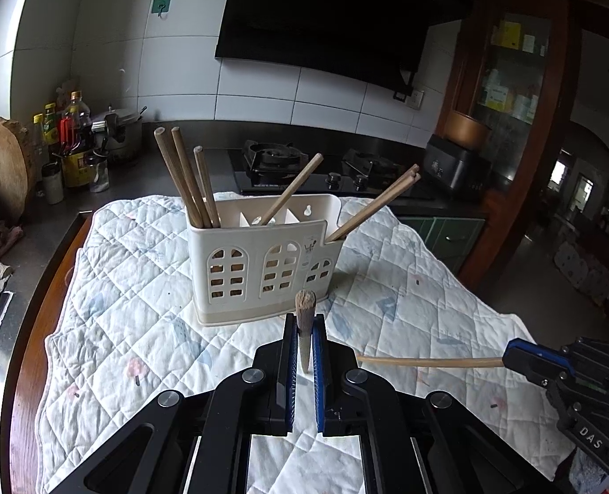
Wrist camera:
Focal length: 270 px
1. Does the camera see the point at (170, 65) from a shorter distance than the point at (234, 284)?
no
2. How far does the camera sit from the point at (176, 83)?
85 centimetres
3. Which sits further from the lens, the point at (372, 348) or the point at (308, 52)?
the point at (308, 52)
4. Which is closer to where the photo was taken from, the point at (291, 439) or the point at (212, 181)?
the point at (291, 439)
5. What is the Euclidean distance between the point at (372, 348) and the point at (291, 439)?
17 centimetres
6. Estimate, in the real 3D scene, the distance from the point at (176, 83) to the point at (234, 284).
97 centimetres
